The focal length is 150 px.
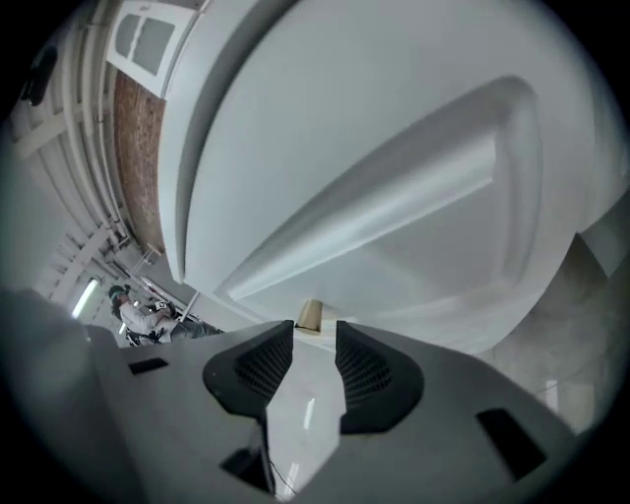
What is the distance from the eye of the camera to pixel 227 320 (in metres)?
0.729

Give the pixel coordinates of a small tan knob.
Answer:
[309,316]

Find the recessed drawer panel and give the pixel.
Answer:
(394, 207)
